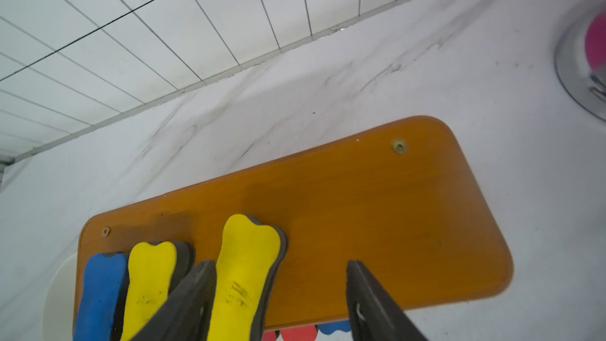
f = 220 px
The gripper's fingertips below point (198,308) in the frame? no
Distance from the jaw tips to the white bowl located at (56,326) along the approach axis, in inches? 4 inches
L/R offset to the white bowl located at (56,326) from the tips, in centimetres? left: 29 centimetres
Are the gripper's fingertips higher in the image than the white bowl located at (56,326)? yes
